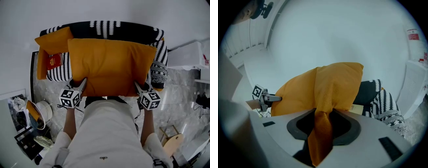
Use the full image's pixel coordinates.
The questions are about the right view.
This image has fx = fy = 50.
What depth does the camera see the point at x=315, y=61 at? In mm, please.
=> About 671 millimeters from the camera.
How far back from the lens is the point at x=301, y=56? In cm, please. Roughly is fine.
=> I'd estimate 73 centimeters.
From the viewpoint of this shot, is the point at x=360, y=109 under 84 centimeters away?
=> yes
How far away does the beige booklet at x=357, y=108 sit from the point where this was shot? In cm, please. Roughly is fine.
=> About 49 centimeters.
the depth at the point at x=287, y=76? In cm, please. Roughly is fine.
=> It's about 122 centimeters away.
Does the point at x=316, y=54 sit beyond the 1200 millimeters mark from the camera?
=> no
